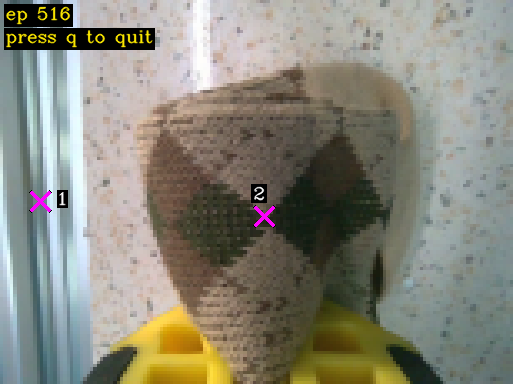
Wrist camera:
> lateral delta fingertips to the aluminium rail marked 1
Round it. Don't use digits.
Four inches to the left
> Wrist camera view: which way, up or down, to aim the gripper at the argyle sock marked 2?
Up
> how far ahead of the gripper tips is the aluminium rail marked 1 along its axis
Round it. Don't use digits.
Two inches
